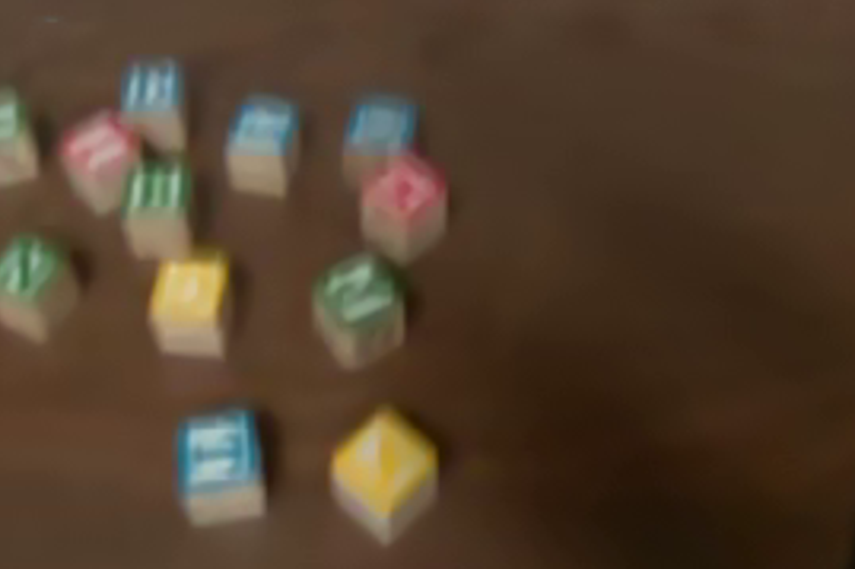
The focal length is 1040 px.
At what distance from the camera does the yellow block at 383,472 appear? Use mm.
393mm
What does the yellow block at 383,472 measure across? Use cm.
4.3cm
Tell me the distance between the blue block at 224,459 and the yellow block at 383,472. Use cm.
6.2cm
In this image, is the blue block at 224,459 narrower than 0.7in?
No
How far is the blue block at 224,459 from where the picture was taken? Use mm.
402mm
